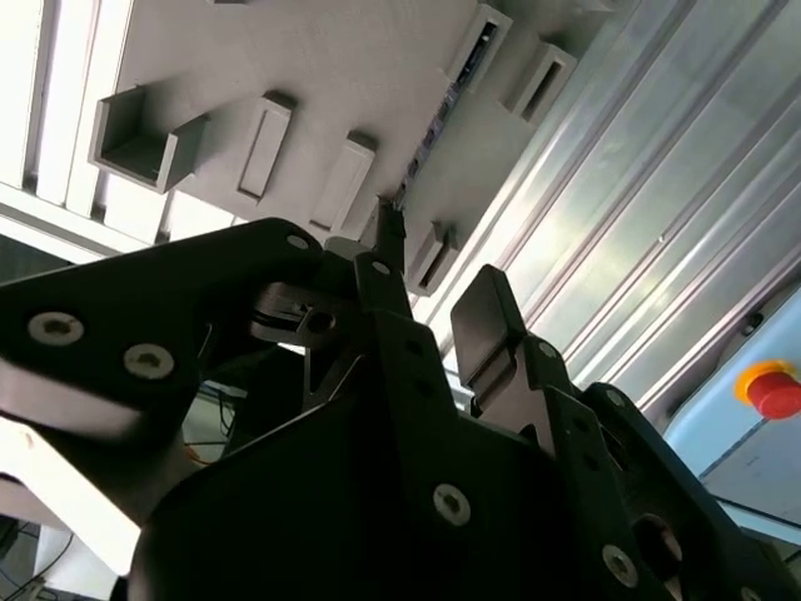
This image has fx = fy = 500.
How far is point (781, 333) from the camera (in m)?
0.295
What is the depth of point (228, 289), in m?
0.092
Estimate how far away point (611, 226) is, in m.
0.298
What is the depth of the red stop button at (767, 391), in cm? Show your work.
Real span: about 3.5 cm
Endpoints: (767, 361), (767, 418)
Span in the image = 418 - 361 = 57 px
Distance = focal length * real span / span in the image = 500 * 3.5 / 57 = 30.7 cm
